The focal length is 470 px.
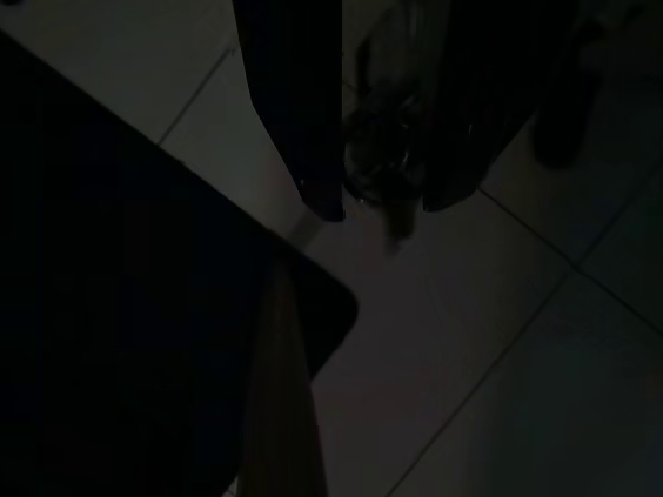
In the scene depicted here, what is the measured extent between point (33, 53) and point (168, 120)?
22.3 cm

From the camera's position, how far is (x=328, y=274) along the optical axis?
0.678m

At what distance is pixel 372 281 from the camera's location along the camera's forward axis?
0.680 metres

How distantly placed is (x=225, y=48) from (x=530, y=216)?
505 mm

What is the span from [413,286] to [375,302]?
0.060 meters

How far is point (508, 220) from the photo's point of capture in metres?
0.657

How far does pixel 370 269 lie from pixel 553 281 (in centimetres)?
26.4

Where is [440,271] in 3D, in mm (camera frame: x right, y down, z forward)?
(158, 34, 672)

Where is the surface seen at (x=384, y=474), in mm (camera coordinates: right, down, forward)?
(83, 351, 707)

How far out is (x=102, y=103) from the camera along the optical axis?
0.708 m

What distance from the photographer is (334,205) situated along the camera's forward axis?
0.334 feet

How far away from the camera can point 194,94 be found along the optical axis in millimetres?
697

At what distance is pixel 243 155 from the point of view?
2.228 ft

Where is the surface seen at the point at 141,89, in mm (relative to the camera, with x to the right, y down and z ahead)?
(-282, -236, 705)

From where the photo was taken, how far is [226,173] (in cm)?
68.3

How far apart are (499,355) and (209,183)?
0.494m

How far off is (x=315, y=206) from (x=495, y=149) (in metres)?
0.039

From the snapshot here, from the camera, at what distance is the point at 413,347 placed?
0.685 m
